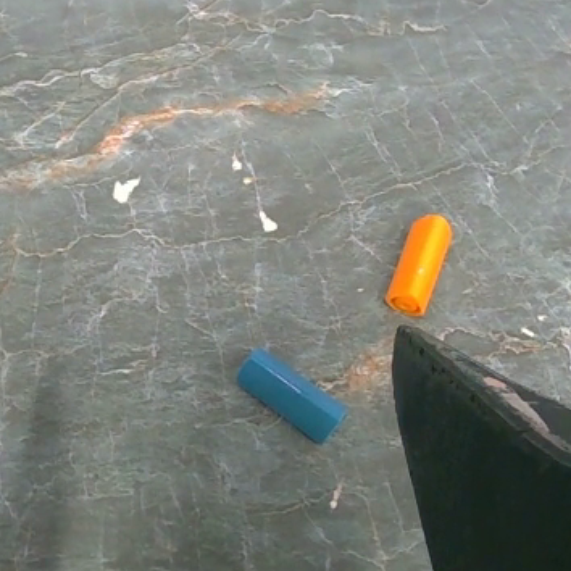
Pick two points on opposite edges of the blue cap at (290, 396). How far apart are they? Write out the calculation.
Physical size ≈ 2.9 cm
Endpoints: (244, 364), (334, 427)
Apparent size = √((334 - 244)² + (427 - 364)²) = 110 px
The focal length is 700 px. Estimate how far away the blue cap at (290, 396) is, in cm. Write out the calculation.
Depth = focal length · physical size / apparent size = 700 · 2.9 / 110 = 18.5 cm
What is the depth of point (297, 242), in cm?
22.0
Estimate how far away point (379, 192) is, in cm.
23.0
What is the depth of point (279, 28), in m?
0.262
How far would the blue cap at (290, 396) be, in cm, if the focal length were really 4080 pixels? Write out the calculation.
Depth = focal length · physical size / apparent size = 4080 · 2.9 / 110 = 107.6 cm
